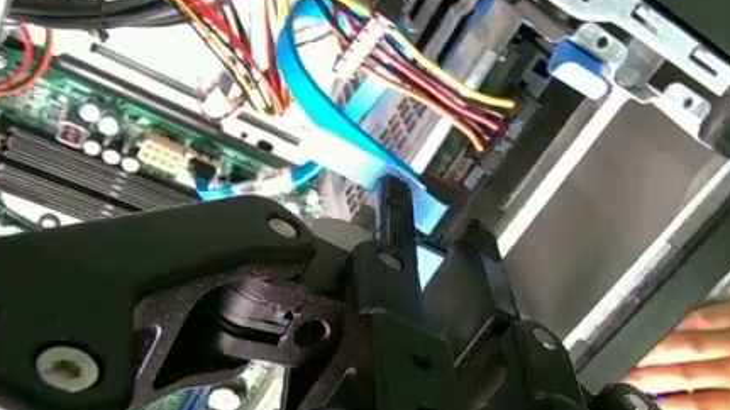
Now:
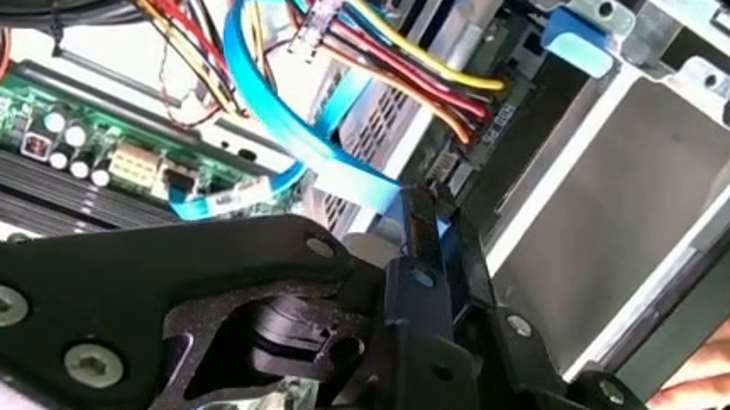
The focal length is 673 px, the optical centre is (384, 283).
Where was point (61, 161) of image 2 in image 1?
[95, 149]
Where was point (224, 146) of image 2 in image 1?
[243, 137]
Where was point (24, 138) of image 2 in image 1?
[59, 126]
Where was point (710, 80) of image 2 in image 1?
[688, 102]
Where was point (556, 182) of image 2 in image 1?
[554, 185]
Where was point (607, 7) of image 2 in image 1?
[603, 41]
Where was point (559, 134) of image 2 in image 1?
[558, 144]
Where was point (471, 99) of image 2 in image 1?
[486, 114]
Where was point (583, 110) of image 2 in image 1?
[581, 123]
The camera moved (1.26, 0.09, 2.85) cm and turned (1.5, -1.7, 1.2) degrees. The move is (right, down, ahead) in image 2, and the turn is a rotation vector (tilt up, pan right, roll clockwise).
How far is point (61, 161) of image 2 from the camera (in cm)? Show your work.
In image 1: (95, 149)
Lens distortion: small
Without the rotation = (95, 149) rotated by (-1.5, 1.7, -1.2) degrees = (117, 174)
Parallax in x = 117 - 61 = 56 px
Pixels from centre = 117 - 384 = -267 px
Depth = (focal length · move right - pixels from centre · move ahead) / parallax = (673 · 1.26 - (-267) · 2.85) / 56 = (847.98 - (-760.95)) / 56 = 1608.93 / 56 = 28.7 cm
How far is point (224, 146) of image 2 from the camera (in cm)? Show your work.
In image 1: (243, 137)
Lens distortion: small
Without the rotation = (243, 137) rotated by (-1.5, 1.7, -1.2) degrees = (262, 159)
Parallax in x = 262 - 224 = 38 px
Pixels from centre = 262 - 384 = -122 px
Depth = (focal length · move right - pixels from centre · move ahead) / parallax = (673 · 1.26 - (-122) · 2.85) / 38 = (847.98 - (-347.7)) / 38 = 1195.68 / 38 = 31.5 cm
